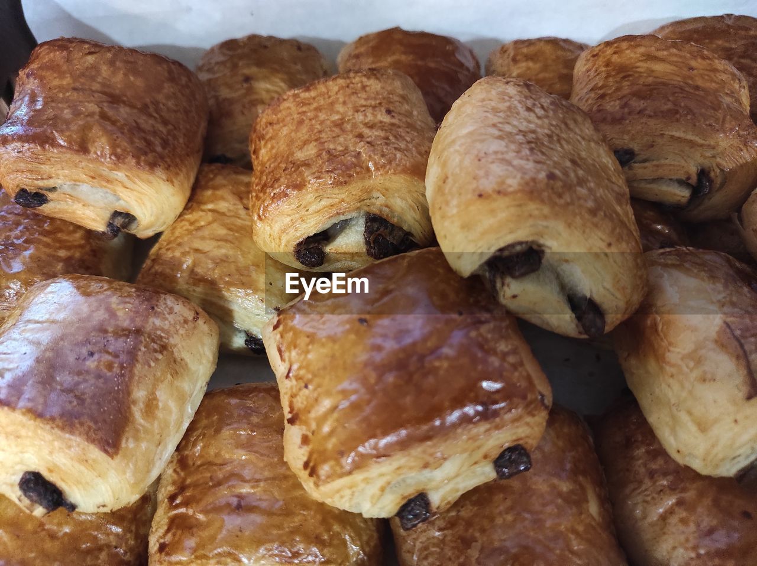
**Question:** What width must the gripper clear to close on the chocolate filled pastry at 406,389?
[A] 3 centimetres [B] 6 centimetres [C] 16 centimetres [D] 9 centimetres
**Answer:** [D]

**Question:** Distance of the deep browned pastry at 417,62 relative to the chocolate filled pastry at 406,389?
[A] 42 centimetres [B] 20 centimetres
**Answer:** [B]

